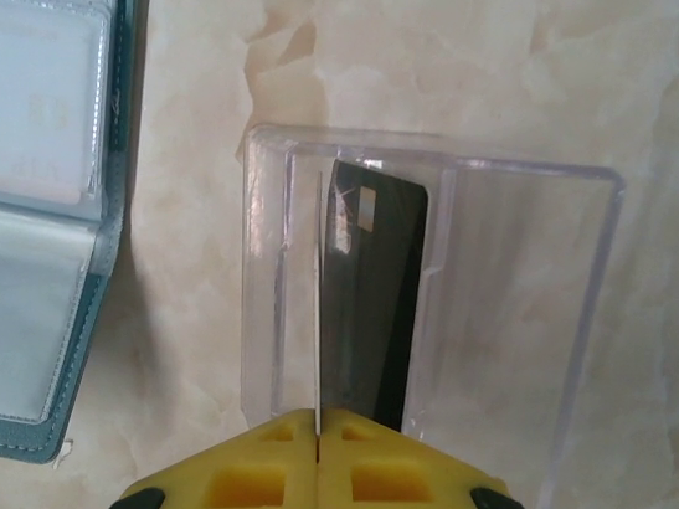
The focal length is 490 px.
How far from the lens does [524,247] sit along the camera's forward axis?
0.16 meters

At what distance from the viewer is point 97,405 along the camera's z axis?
181mm

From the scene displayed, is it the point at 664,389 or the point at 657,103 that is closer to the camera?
the point at 657,103

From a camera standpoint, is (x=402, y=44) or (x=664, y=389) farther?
(x=664, y=389)

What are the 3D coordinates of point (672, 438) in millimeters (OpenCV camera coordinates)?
(124, 69, 186)

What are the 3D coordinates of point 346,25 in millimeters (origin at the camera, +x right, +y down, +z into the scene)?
(2, -68, 144)

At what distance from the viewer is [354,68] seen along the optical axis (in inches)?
5.82

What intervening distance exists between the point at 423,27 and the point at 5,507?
0.796 feet

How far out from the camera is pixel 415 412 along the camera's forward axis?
18.2 cm

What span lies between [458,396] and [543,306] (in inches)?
1.74

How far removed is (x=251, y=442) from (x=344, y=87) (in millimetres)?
110

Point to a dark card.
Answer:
(373, 308)

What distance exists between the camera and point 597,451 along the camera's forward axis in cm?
18.8

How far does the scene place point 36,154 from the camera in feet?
0.47

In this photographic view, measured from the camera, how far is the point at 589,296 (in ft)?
0.56

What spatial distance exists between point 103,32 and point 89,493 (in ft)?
0.57

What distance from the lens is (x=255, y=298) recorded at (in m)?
0.17
